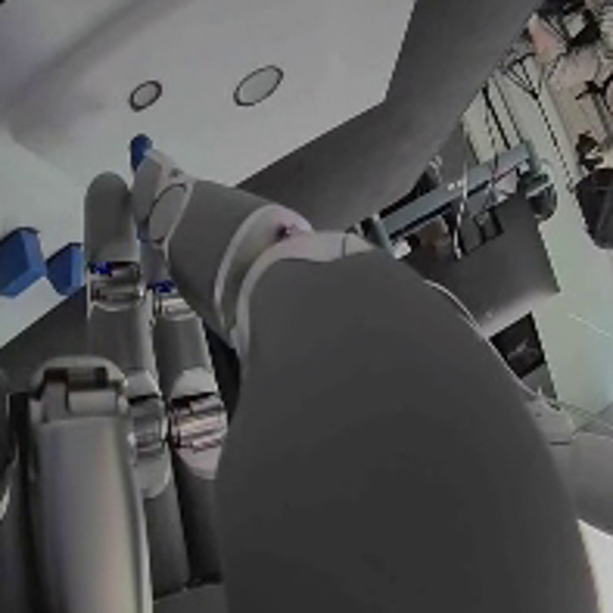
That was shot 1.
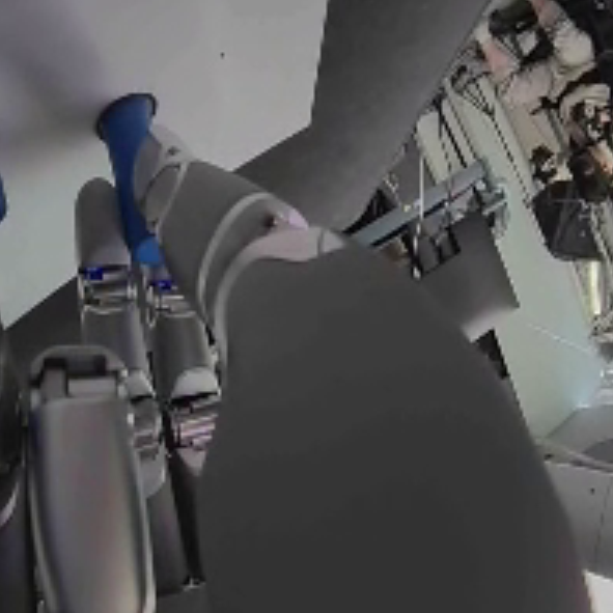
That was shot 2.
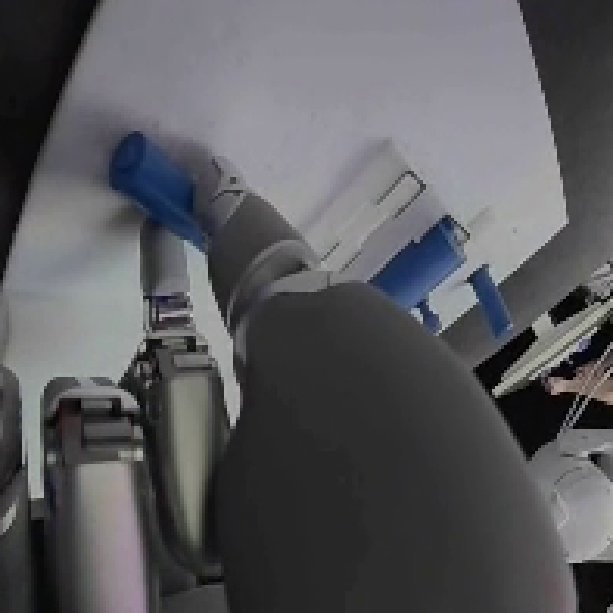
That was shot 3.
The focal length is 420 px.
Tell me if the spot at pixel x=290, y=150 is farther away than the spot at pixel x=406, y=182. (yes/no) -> No.
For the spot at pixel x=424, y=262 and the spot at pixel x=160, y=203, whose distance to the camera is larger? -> The spot at pixel x=424, y=262.
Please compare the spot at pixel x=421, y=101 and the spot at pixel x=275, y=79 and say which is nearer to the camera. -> The spot at pixel x=275, y=79.
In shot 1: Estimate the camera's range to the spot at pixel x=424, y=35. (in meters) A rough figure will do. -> 0.2 m.
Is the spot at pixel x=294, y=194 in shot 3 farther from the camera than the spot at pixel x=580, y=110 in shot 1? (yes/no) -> No.
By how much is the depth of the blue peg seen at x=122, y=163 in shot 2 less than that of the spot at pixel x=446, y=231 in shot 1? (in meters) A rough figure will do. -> 1.4 m.
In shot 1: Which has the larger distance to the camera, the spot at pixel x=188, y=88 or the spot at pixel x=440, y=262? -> The spot at pixel x=440, y=262.
